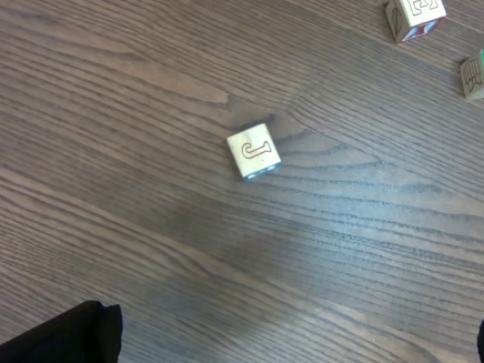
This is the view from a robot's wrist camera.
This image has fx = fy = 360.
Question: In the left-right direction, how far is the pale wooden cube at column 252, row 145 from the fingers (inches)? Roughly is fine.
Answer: left: 1 in

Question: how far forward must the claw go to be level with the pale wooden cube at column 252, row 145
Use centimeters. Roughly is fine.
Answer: 17 cm

